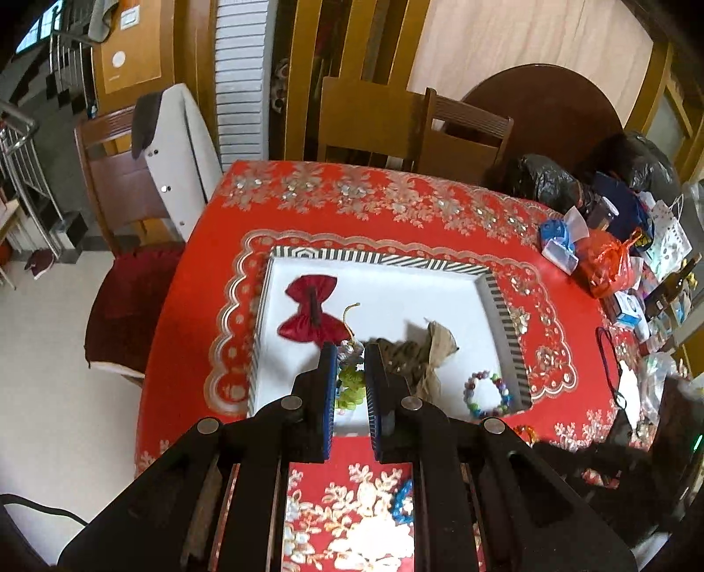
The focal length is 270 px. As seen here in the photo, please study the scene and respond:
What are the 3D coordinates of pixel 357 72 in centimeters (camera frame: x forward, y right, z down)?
(71.5, 3.1, -74.0)

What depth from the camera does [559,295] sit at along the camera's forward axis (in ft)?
1.439

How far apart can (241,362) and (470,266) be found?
0.337 m

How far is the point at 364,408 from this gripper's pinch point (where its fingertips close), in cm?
16.8

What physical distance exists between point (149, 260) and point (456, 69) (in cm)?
135.0

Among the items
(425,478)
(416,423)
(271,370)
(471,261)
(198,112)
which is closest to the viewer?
(425,478)

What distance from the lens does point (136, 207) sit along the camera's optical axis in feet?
2.076

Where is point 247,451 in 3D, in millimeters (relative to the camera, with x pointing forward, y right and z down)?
(56, -26, 42)

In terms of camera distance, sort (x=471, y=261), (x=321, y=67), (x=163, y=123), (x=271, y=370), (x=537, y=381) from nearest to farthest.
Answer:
(x=271, y=370) < (x=537, y=381) < (x=471, y=261) < (x=163, y=123) < (x=321, y=67)

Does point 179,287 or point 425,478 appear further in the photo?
point 179,287

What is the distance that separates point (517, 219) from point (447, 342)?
1.570 ft

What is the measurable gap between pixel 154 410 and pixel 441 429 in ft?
0.998

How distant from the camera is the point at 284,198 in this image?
18.10 inches

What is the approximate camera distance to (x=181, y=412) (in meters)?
0.229

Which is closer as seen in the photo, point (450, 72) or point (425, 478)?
point (425, 478)

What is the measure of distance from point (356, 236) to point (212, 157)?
594mm

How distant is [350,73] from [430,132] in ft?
1.136

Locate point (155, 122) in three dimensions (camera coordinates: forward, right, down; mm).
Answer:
(491, -521, -446)

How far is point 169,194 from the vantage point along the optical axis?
0.642 meters

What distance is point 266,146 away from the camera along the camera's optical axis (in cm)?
101.7

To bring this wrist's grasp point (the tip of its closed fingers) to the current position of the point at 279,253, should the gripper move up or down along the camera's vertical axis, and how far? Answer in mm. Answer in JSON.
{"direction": "up", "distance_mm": 80}

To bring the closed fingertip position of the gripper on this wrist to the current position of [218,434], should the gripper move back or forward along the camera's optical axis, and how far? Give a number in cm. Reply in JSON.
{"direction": "back", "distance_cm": 7.0}

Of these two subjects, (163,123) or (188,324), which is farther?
(163,123)

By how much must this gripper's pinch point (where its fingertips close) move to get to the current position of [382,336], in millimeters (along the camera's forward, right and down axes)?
(194, 41, 24)

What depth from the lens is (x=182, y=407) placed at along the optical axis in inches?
9.19

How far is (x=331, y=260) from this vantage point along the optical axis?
1.186 feet

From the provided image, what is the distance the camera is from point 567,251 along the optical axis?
0.461 m
